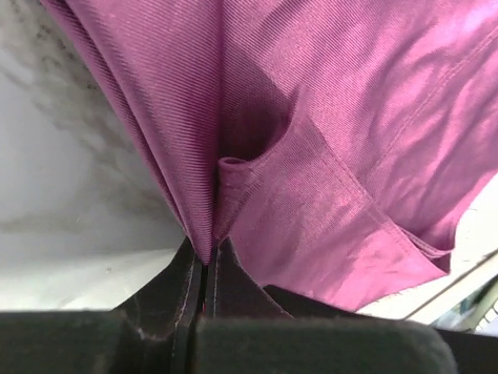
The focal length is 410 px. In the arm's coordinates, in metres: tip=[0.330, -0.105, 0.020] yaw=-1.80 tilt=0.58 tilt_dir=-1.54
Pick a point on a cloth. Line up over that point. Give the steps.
Cloth: at (319, 90)
Going straight down, the gripper lands at: (204, 234)
Offset right in the image: about 0.047 m
Offset up in the image: about 0.046 m
Image right, in the arm's axes = (cos(yaw), sin(yaw)) = (cos(-1.80), sin(-1.80)) = (-0.227, -0.974)
Image up, in the arm's axes = (-sin(yaw), cos(yaw)) = (0.974, -0.227)
Move = offset right * image right + offset up * image up = 0.047 * (-0.227, -0.974) + 0.046 * (0.974, -0.227) = (0.034, -0.056) m
New position = tip + move = (0.330, -0.105) + (0.034, -0.056) = (0.364, -0.161) m
Length of the move = sqrt(0.034^2 + (-0.056)^2) = 0.066 m
Lined up before moving (within 0.02 m)? 0.066 >= 0.02, so no
